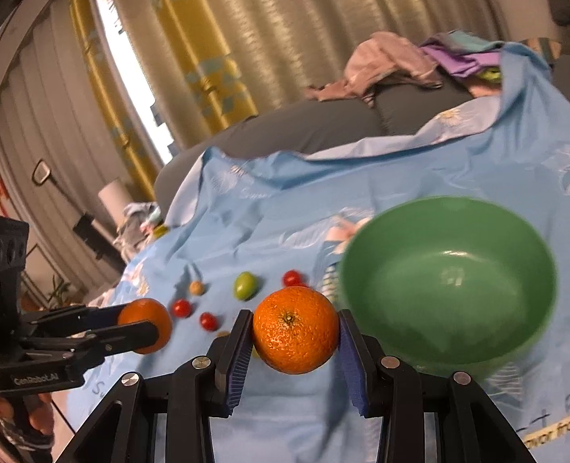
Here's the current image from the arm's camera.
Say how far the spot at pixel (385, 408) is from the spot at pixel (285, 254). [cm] 33.4 cm.
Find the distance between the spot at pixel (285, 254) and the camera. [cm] 39.0 cm.
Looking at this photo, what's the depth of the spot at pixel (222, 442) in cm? 17.0 cm.
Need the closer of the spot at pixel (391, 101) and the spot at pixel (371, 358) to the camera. The spot at pixel (371, 358).
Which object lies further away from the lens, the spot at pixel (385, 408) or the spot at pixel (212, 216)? The spot at pixel (212, 216).
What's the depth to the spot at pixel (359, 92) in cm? 54.7 cm.
